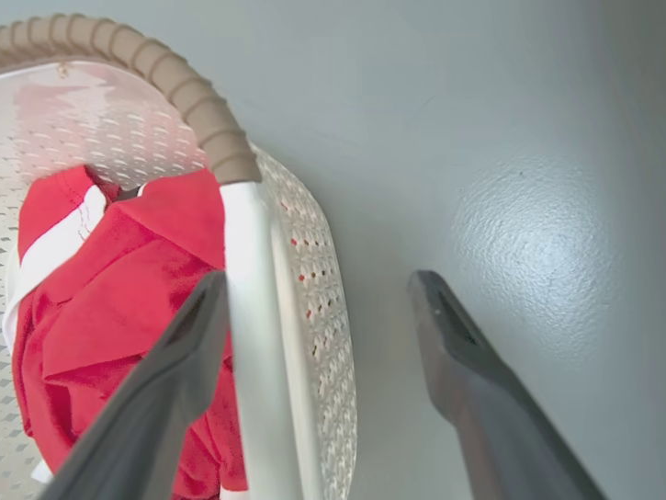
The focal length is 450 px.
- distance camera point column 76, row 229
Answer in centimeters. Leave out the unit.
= 19.2
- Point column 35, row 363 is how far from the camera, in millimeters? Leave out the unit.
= 181
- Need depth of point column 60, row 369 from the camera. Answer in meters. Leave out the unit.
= 0.167
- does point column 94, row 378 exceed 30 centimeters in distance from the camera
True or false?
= False.
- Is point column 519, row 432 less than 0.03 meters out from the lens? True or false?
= False.
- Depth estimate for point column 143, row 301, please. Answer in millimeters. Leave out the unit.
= 163
